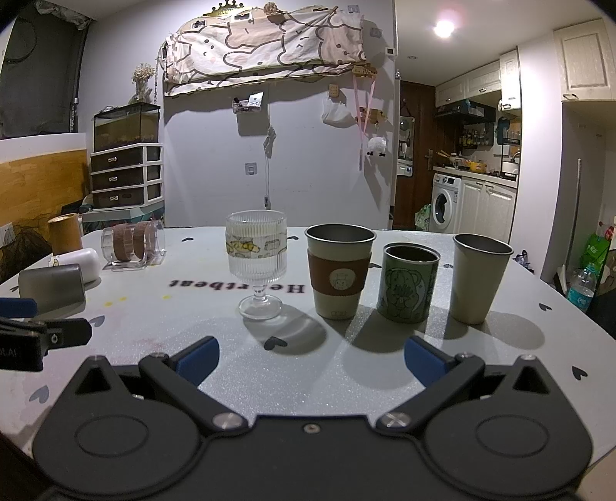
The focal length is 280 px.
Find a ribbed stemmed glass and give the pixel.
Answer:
(256, 262)

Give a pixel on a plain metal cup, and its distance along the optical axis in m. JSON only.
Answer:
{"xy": [479, 281], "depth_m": 0.308}

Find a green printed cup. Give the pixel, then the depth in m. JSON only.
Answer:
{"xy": [409, 285], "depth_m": 0.326}

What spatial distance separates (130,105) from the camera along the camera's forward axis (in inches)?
38.14

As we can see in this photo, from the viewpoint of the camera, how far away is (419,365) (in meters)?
0.111

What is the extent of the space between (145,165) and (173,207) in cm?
30.1

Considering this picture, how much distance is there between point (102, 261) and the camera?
1.652 feet

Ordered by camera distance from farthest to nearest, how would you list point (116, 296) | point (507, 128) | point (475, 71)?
point (507, 128) → point (475, 71) → point (116, 296)

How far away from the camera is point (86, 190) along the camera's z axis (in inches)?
49.07

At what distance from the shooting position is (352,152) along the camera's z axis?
124.0 cm

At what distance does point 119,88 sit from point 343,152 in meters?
1.294

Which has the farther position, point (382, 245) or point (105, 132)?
point (105, 132)

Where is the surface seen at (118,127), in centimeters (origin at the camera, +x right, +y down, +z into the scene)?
(-92.6, -65.8, 100.2)

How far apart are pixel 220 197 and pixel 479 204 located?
6.878 feet

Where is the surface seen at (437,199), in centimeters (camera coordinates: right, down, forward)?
(139.8, -75.9, 296.0)

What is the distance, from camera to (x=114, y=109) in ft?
3.175

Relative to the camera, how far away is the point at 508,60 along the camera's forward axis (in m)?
1.352

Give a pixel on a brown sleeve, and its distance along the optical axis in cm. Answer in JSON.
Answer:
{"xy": [338, 276], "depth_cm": 32.0}

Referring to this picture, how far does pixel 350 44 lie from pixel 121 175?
119.9cm

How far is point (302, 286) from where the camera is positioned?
17.10 inches

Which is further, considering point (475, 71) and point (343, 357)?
point (475, 71)
